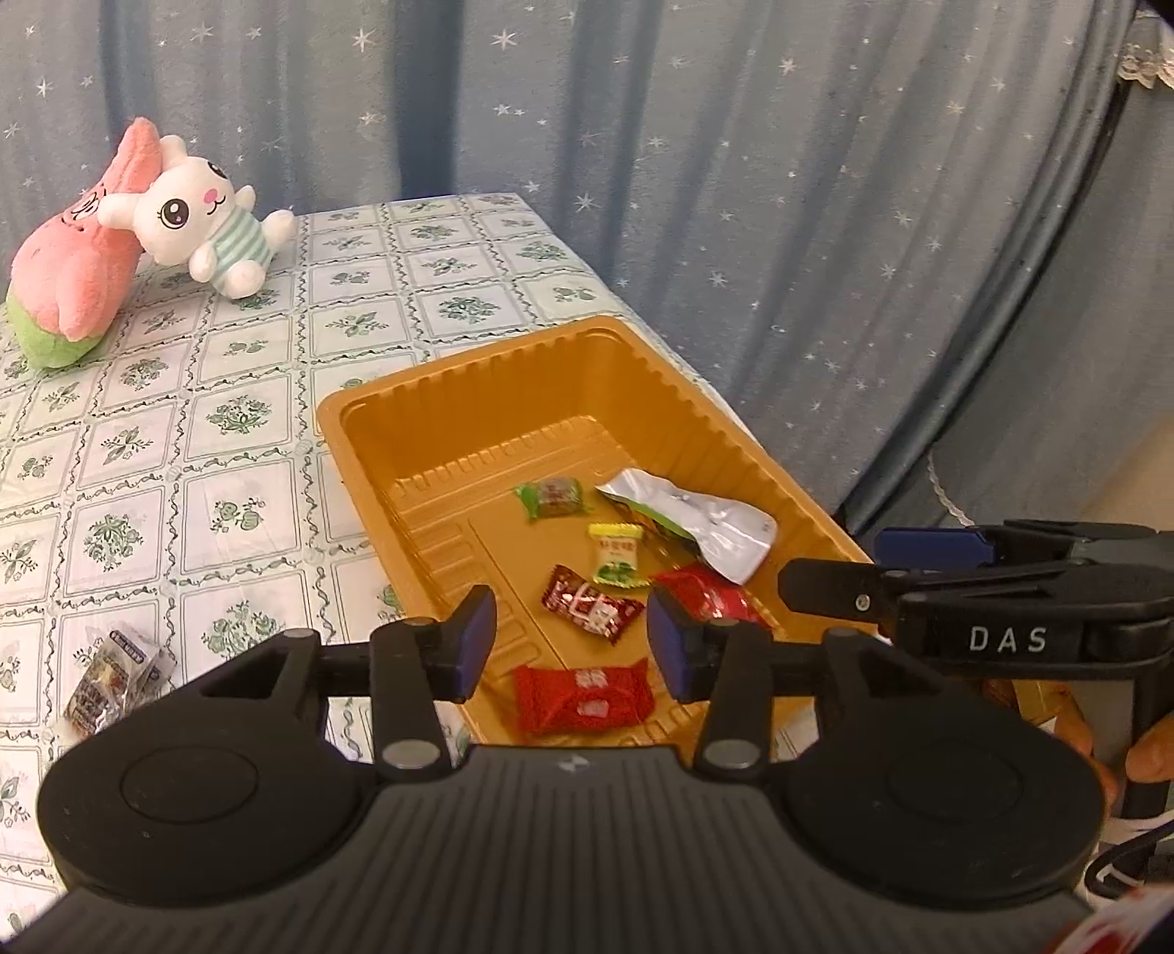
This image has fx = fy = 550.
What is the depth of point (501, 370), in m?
0.34
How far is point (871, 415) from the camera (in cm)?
111.8
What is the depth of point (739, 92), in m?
0.62
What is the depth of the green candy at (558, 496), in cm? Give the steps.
Real size ≈ 3.8 cm
Edge pixels: (521, 502), (583, 493)
Apparent size = √((583 - 521)² + (502 - 493)²) = 63 px
Distance = focal length × real size / apparent size = 550 × 3.8 / 63 = 33.2 cm
